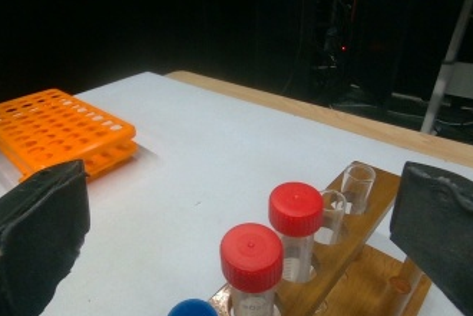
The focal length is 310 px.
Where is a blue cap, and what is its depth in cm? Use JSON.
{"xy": [191, 313], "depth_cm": 9.4}
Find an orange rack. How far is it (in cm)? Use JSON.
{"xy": [48, 129], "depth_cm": 39.0}
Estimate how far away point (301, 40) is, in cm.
148.5
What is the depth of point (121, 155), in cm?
38.0
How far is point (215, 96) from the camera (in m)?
0.57
